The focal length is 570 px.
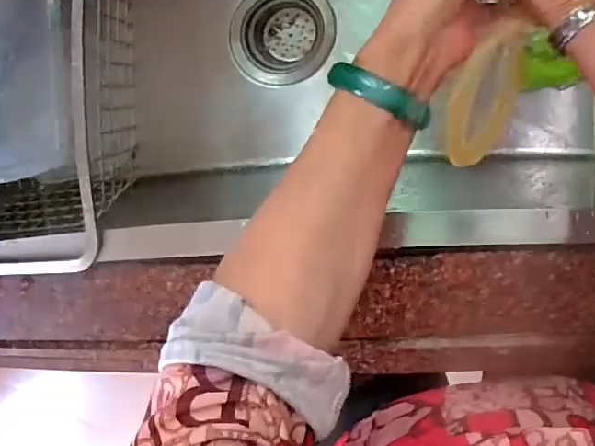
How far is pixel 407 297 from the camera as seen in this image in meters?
0.38

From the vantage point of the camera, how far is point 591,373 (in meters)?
0.48

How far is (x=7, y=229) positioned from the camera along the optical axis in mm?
470

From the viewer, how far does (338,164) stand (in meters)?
0.28

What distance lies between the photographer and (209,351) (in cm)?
24.4

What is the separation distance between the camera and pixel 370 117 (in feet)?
0.96

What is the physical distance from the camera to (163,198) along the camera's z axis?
0.73 metres

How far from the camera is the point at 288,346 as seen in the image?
0.25 m
